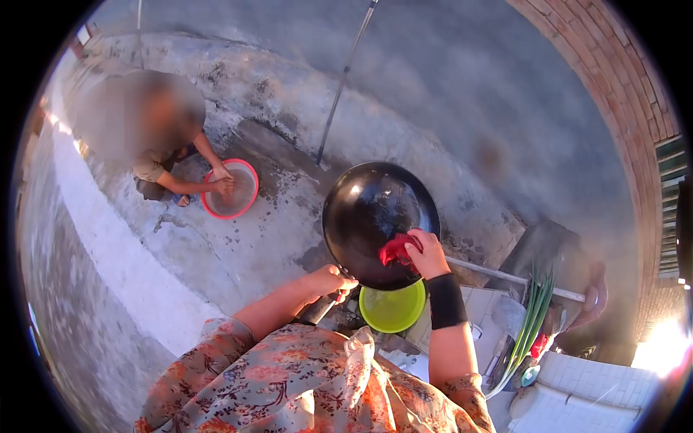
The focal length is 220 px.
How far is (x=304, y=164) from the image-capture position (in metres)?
1.372

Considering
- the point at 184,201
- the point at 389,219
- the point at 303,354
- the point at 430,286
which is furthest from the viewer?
the point at 184,201

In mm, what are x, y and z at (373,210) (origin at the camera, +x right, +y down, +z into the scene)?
(42, -52, 570)

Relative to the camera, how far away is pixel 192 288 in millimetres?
1035

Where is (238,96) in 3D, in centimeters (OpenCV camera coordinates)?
(-83.4, -94.1, 117.8)

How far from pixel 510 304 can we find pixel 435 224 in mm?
465

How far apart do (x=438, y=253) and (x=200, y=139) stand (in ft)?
4.208

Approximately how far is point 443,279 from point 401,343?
94.7 cm

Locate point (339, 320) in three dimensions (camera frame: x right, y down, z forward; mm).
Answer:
(-100, 519, 1216)

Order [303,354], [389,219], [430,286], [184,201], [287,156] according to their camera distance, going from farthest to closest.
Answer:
[287,156], [184,201], [389,219], [430,286], [303,354]

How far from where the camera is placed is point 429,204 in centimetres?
55.6

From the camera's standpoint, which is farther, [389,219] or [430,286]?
[389,219]

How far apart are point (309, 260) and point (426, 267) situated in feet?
3.026

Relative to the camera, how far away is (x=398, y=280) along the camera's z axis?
507 millimetres

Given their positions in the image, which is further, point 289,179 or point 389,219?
point 289,179

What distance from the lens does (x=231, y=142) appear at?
1.238 m

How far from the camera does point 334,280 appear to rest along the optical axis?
1.326ft

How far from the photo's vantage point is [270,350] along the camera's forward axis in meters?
0.229

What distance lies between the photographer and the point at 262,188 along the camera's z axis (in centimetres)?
122.8

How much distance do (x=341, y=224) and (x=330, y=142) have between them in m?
0.965

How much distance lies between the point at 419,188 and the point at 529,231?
1234mm

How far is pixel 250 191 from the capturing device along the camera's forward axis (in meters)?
1.126

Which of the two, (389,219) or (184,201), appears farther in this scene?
(184,201)
